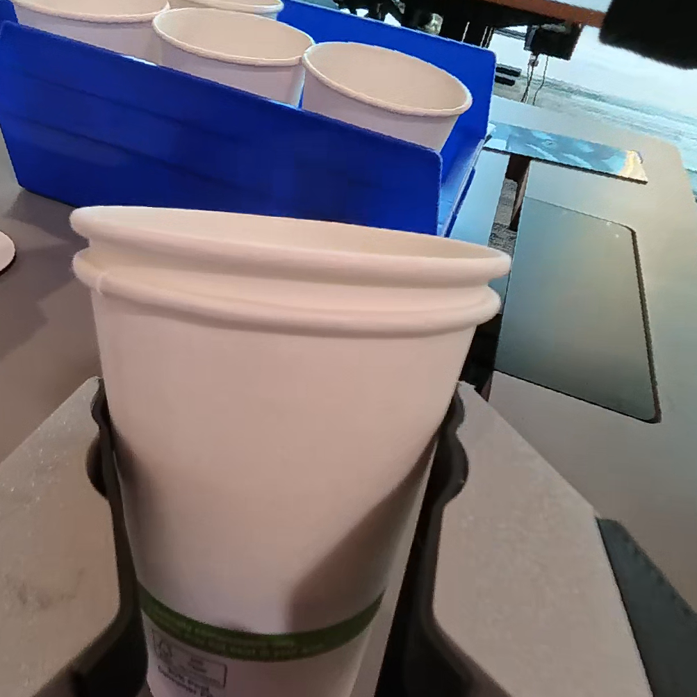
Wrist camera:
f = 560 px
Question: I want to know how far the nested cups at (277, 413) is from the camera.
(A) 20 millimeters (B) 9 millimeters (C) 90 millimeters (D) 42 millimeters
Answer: (C) 90 millimeters

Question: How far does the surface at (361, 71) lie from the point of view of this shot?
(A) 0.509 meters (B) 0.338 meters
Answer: (B) 0.338 meters

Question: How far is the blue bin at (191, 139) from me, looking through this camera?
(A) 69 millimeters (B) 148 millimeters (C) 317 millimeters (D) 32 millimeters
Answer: (C) 317 millimeters

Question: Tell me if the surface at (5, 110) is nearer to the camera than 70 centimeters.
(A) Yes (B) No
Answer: (A) Yes

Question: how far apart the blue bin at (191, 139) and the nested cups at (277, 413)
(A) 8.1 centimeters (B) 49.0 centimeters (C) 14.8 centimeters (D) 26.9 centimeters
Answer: (D) 26.9 centimeters

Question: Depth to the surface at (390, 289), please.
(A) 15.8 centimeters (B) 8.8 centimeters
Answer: (B) 8.8 centimeters

